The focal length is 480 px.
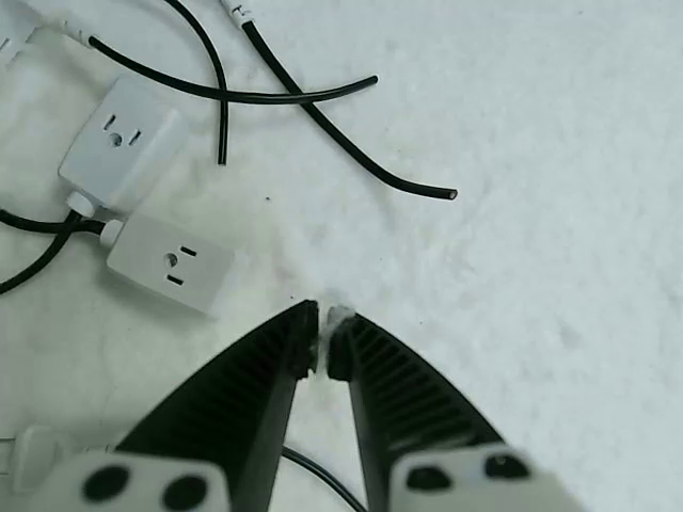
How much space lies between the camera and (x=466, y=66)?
8.65 inches

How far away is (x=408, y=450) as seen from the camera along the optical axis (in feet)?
0.28

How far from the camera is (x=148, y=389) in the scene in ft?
0.64

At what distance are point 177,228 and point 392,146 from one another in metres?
0.10

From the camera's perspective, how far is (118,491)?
0.07m

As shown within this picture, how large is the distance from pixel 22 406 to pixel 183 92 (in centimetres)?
14.6

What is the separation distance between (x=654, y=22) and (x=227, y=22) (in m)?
0.20

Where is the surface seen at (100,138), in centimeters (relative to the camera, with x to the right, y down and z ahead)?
(-10.3, -4.9, 19.8)

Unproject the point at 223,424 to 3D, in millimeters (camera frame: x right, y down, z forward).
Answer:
(-24, 31, 90)

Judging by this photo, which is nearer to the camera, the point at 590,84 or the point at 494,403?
the point at 494,403

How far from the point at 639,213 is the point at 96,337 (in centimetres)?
23.8

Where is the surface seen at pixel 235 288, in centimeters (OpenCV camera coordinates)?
(-4.9, 1.4, 20.2)

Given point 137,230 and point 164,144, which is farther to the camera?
point 164,144

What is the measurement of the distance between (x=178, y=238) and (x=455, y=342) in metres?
0.12

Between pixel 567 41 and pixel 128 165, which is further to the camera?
pixel 567 41

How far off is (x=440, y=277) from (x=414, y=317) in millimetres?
20

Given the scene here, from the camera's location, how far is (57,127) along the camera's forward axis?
0.21 metres

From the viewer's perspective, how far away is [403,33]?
0.22 meters

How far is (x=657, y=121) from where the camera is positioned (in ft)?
0.72

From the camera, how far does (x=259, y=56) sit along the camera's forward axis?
217 millimetres

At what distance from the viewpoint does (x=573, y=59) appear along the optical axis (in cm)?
22.2
